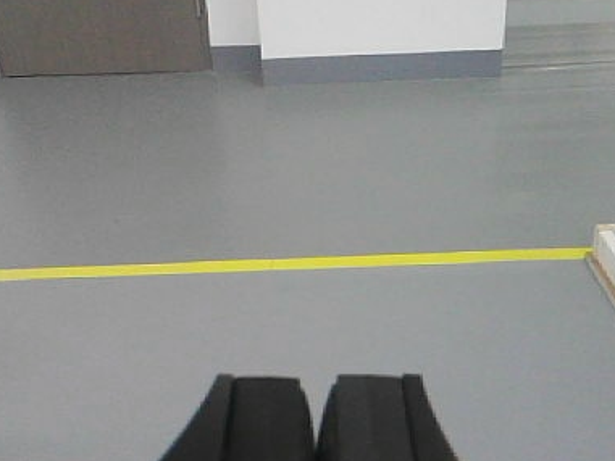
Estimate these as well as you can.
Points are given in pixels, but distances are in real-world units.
[request] Let me check the distance from point [515, 410] to point [585, 189]. A rough figure will do.
[reply] Point [515, 410] and point [585, 189] are 1.0 m apart.
[request] how far away is point [341, 94] from the camera in this shot
A rough figure will do.
[reply] From where the picture was taken, point [341, 94] is about 3.0 m away.
[request] Camera distance of point [20, 124]? A rough figure will do.
[reply] The range from the camera to point [20, 124] is 3.0 m.
[request] How far away does point [515, 410] sit from the point where this was shot? A rough figure will do.
[reply] Point [515, 410] appears at a camera distance of 1.4 m.
[request] How far is point [241, 202] from me, looking through this camera? A rough figure will do.
[reply] Point [241, 202] sits 2.3 m from the camera.
[request] Let me know the depth of point [585, 189]. A rough figure will do.
[reply] Looking through the camera, point [585, 189] is about 2.2 m away.
[request] Please report the distance between the lens and point [217, 87]. A rough figure will do.
[reply] Judging by eye, point [217, 87] is 3.2 m from the camera.
